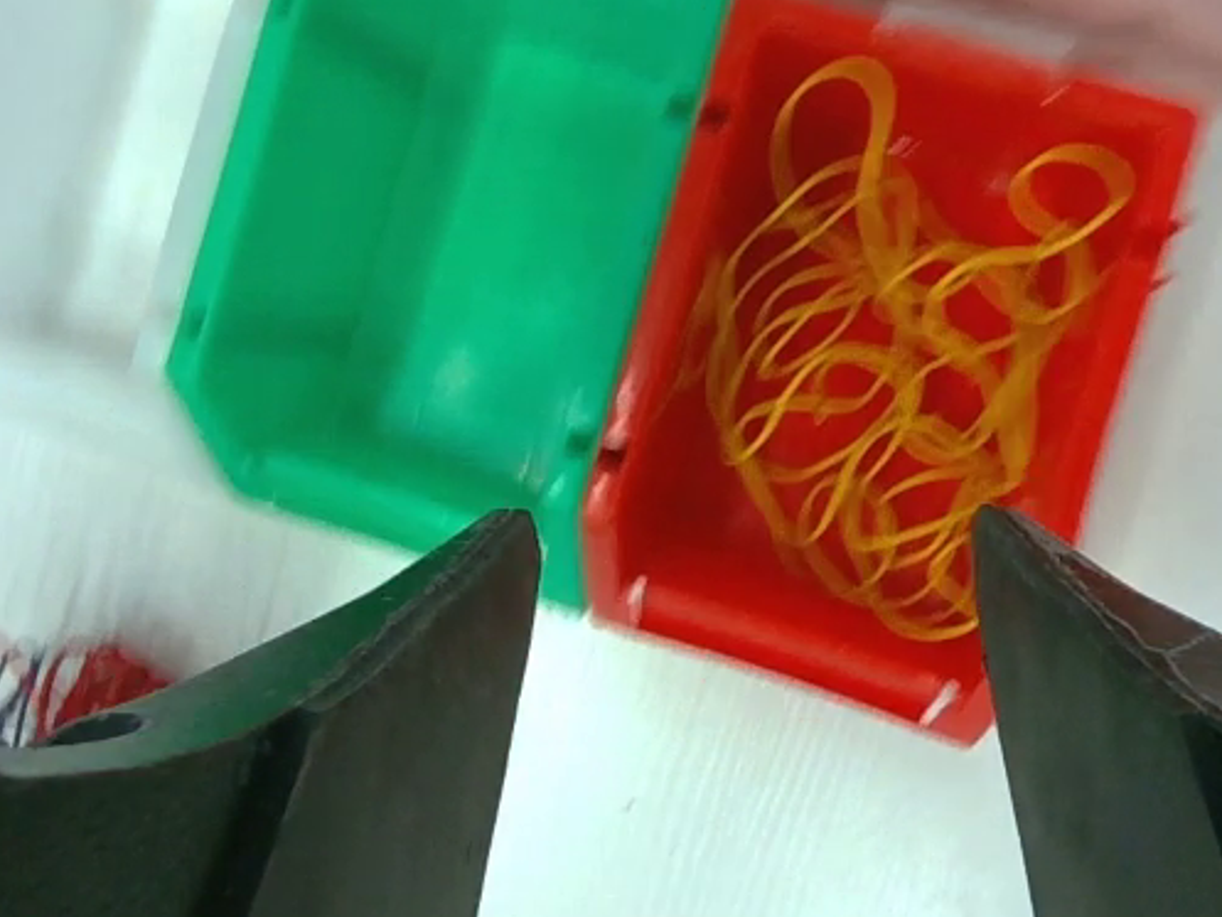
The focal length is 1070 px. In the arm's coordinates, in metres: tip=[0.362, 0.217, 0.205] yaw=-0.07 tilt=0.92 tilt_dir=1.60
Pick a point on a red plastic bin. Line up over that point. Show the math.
Red plastic bin: pixel (689, 576)
Going straight down, the gripper lands at: (831, 478)
Gap right in the picture ≈ -0.041 m
Gap up in the picture ≈ -0.029 m
Picture right, in the arm's axes = (cos(yaw), sin(yaw)) = (cos(-0.07), sin(-0.07)) = (0.998, -0.070)
Picture up, in the arm's axes = (-sin(yaw), cos(yaw)) = (0.070, 0.998)
Move = gap right × picture right + gap up × picture up = -0.041 × (0.998, -0.070) + (-0.029) × (0.070, 0.998) = (-0.043, -0.026) m
Target = tip + move = (0.362, 0.217) + (-0.043, -0.026) = (0.319, 0.191) m
Length of the move = √((-0.043)² + (-0.026)²) = 0.050 m
Lined up to begin with (within 0.02 m)? 0.050 ≥ 0.02, so no
